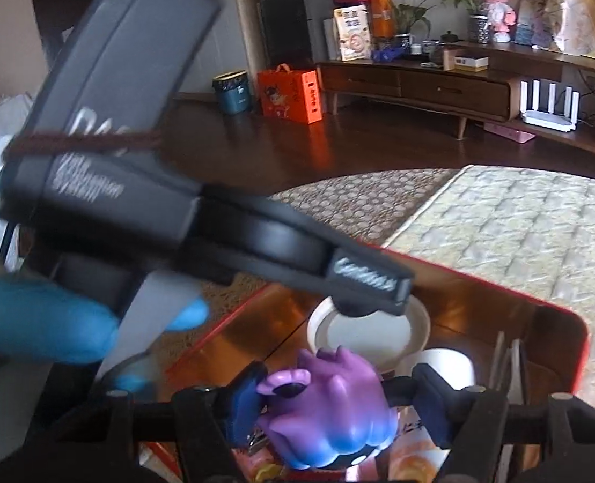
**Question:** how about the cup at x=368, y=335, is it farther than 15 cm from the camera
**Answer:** Yes.

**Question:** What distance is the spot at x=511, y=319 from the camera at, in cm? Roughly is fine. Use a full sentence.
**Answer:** Measured from the camera, the spot at x=511, y=319 is 21 cm away.

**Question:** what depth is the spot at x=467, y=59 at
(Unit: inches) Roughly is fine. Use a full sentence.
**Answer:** Seen from the camera, the spot at x=467, y=59 lies at a depth of 59 in.

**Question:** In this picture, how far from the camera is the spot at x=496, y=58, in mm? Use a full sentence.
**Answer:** From the lens, the spot at x=496, y=58 is about 1471 mm away.

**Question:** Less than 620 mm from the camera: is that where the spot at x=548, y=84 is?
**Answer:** No.

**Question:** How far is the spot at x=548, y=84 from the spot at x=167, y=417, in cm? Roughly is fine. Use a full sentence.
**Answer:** A straight line from the spot at x=548, y=84 to the spot at x=167, y=417 would be 182 cm long.

